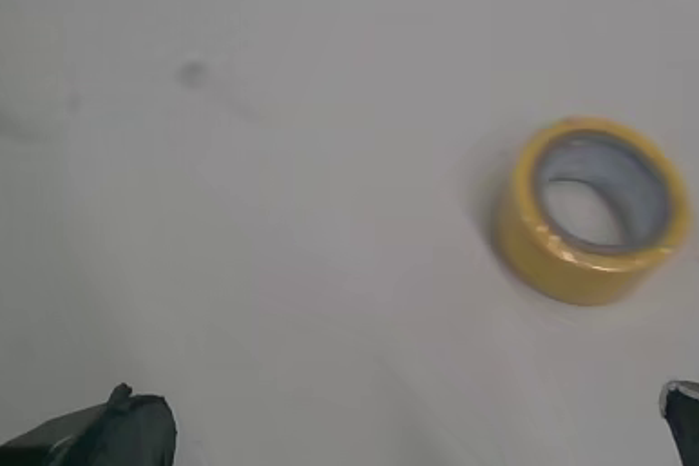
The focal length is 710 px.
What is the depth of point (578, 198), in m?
0.194
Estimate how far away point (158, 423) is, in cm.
9.4
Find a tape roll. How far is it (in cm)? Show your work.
Pixel: (594, 151)
Endpoints: (521, 277), (653, 145)
Apparent span = √((653 − 521)² + (277 − 145)²) = 187 px
Actual span ≈ 4.9 cm
Distance from the camera = focal length × actual span ÷ apparent span = 710 × 4.9 ÷ 187 = 18.6 cm
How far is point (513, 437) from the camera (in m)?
0.164
